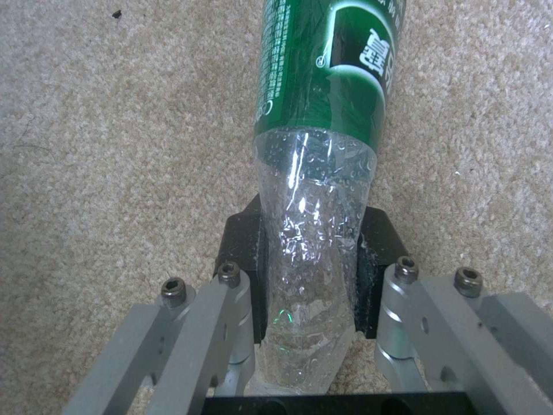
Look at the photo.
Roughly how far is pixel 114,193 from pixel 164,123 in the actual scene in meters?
0.041m
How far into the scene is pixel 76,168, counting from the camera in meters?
0.159m
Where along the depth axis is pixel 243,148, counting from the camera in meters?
0.161m
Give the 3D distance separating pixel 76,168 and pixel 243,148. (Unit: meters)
0.096m
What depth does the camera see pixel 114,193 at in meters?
0.158m
